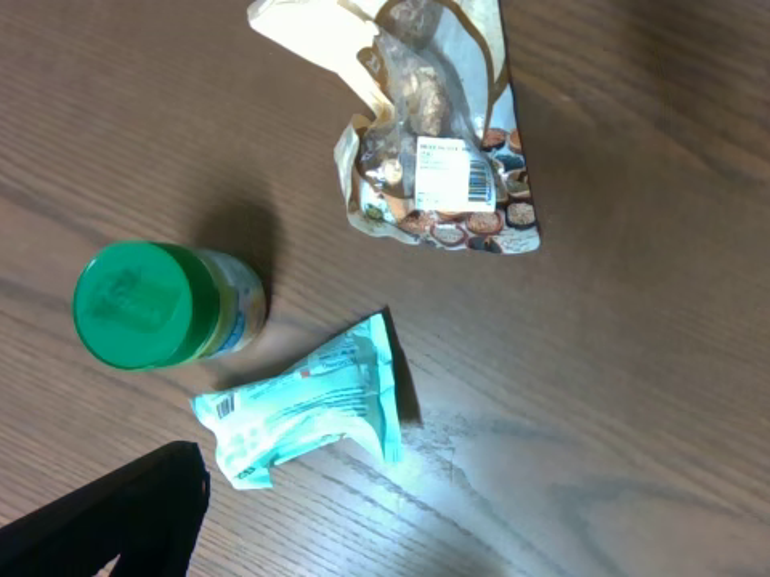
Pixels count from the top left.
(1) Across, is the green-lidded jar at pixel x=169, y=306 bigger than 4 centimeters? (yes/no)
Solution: yes
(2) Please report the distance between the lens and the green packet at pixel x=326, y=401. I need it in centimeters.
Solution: 28.7 centimeters
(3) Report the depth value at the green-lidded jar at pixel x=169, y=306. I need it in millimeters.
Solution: 255 millimeters
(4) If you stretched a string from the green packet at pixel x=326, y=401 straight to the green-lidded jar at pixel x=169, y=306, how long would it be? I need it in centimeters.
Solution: 9.3 centimeters
